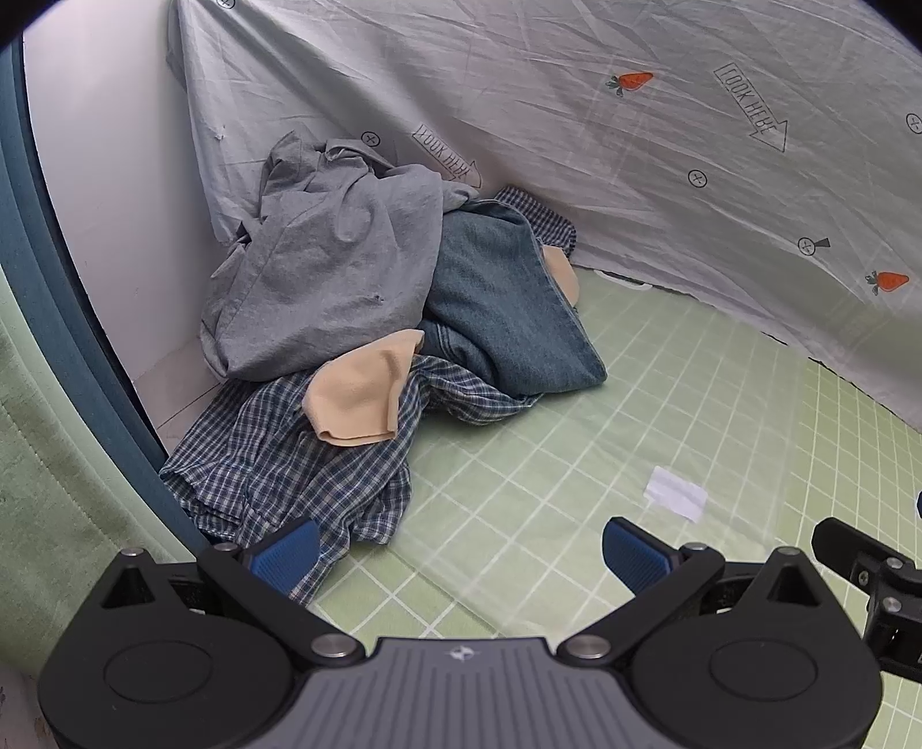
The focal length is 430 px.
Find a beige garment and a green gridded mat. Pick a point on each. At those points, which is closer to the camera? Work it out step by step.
Beige garment: at (356, 398), depth ≈ 30.0 cm
Green gridded mat: at (663, 415), depth ≈ 41.3 cm
Compare the depths: 30.0 < 41.3
Answer: beige garment
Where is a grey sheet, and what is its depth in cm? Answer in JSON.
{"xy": [634, 144], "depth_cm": 50.7}
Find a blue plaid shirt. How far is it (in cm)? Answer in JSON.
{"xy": [276, 473], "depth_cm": 29.5}
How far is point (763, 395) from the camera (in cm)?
43.1
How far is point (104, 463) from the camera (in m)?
0.17
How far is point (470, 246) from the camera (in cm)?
44.4
